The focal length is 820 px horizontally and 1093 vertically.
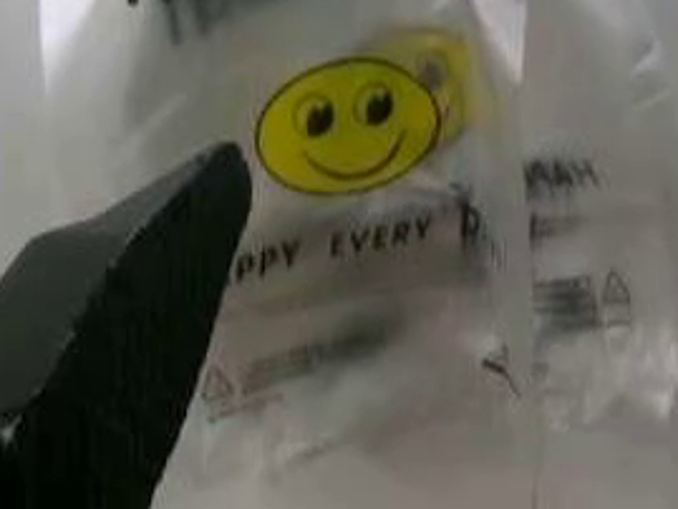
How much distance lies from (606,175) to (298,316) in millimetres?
202

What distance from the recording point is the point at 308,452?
22.98 inches

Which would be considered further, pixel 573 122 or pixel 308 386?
pixel 308 386

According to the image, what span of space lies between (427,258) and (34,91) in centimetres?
27.3

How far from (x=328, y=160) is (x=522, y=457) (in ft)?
0.756

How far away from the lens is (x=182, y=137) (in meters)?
0.488

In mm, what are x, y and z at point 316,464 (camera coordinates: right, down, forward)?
(-14, 117, 638)

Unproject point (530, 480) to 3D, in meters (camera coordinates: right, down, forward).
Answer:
(0.142, 0.125, 0.603)

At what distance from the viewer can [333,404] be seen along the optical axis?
0.570 meters

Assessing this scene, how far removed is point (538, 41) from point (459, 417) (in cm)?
23.9

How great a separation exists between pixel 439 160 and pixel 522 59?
7.5 cm

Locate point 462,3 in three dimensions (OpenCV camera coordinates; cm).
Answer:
(6.7, -10.3, 43.9)

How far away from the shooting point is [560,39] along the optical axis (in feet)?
1.392

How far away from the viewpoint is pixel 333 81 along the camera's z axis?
49.4 centimetres

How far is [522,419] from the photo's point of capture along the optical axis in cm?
52.8

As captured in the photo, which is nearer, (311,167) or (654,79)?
(654,79)

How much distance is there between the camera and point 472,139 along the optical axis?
0.479 meters

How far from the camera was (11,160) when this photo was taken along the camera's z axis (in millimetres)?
603

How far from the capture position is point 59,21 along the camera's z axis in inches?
18.56

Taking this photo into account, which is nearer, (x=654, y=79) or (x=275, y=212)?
(x=654, y=79)

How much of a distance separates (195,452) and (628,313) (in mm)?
277
